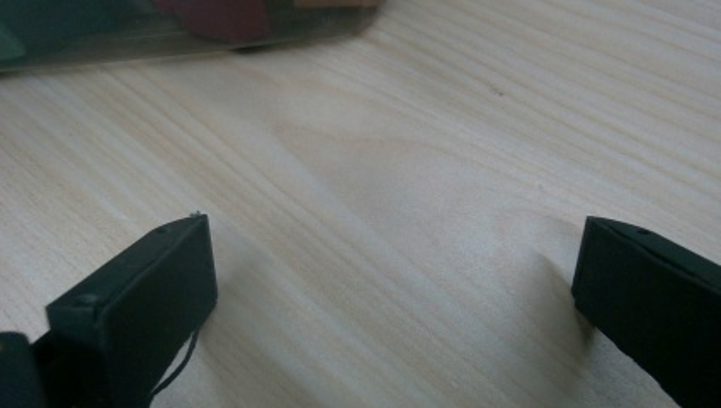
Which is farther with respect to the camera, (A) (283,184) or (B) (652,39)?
(B) (652,39)

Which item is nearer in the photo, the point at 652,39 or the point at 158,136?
the point at 158,136

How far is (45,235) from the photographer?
0.10m

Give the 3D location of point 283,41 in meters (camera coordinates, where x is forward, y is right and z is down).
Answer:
(0.136, -0.028, -0.060)

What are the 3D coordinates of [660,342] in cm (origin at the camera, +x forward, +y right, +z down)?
(6.4, 5.2, 2.4)

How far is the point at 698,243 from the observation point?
0.10 metres

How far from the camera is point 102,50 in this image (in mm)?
127

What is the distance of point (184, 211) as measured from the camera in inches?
4.27

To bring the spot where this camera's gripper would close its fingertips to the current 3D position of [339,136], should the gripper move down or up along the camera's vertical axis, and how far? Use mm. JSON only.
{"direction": "up", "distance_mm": 28}

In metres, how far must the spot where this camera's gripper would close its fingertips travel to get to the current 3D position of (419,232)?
0.01

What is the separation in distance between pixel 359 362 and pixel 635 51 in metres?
0.15

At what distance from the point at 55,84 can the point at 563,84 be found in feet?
0.59

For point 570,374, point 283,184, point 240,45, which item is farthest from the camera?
point 240,45

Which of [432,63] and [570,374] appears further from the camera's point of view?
[432,63]

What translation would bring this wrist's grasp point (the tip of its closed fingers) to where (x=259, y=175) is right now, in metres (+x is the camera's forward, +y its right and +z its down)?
(0.001, -0.040, -0.015)

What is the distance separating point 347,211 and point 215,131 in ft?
0.17

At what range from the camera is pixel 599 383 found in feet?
0.28

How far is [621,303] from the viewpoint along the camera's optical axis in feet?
0.24

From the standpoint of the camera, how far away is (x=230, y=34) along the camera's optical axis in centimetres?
12.9

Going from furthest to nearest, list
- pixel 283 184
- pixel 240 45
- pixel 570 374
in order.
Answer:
pixel 240 45 > pixel 283 184 > pixel 570 374

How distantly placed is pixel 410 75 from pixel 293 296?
0.283 feet

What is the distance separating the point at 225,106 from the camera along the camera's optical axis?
126mm

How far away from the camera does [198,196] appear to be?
11.1cm

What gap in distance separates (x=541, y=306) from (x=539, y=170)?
4.2cm

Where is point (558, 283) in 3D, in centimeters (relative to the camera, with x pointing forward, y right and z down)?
(9.8, 5.3, 2.1)

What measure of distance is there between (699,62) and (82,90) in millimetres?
223

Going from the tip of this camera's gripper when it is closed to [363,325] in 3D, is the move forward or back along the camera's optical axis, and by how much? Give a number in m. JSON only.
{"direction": "back", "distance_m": 0.019}
